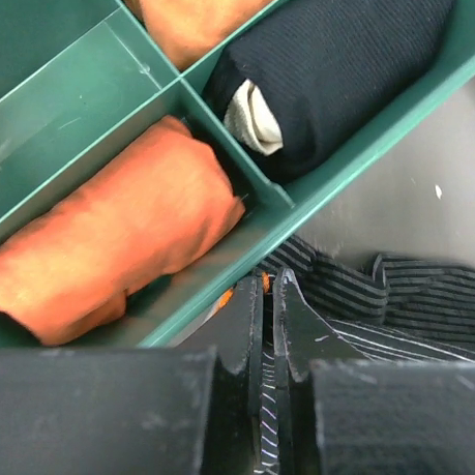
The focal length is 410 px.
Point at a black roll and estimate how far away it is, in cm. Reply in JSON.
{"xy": [334, 62], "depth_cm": 15.1}
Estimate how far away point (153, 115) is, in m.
0.16
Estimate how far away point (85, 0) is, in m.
0.17
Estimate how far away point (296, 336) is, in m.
0.09
